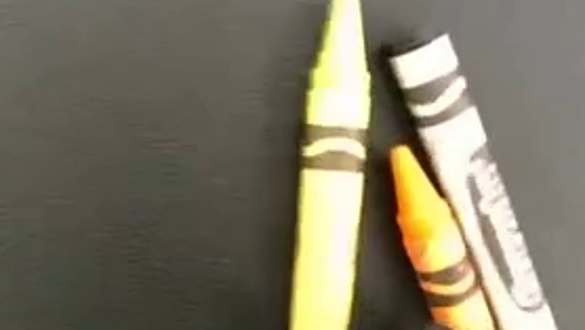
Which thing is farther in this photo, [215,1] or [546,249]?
[546,249]

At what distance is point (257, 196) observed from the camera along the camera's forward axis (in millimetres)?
97

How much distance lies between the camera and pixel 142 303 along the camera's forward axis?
0.094 metres

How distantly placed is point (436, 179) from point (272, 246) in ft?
0.084

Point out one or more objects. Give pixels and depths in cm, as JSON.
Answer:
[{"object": "yellow crayon", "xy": [320, 253], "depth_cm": 9.5}]

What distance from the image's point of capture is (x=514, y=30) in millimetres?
107

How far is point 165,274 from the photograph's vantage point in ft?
0.310

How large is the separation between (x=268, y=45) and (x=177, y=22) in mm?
13

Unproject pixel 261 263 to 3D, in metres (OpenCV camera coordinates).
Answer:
(-0.005, 0.015, 0.099)

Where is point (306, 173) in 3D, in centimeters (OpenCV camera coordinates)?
(0.2, 0.1, 9.4)

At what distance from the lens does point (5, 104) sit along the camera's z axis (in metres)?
0.086

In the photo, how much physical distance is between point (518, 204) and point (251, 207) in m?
0.044

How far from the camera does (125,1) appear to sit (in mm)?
89

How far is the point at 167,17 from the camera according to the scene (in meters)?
0.091

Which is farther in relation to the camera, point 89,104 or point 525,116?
point 525,116

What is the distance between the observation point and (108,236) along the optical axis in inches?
3.60
